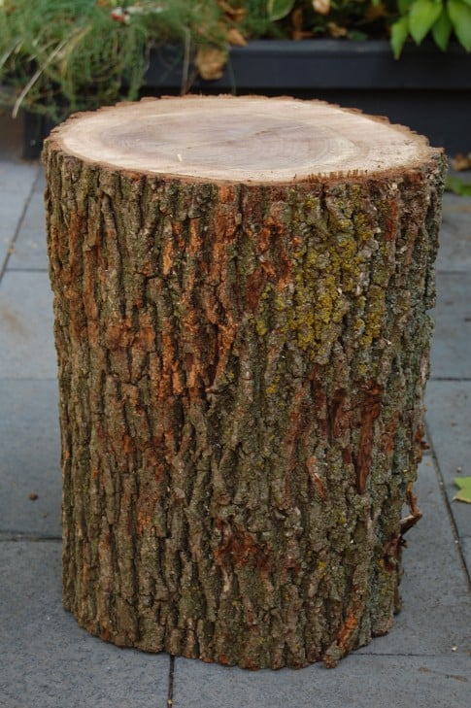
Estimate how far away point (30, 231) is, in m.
5.24
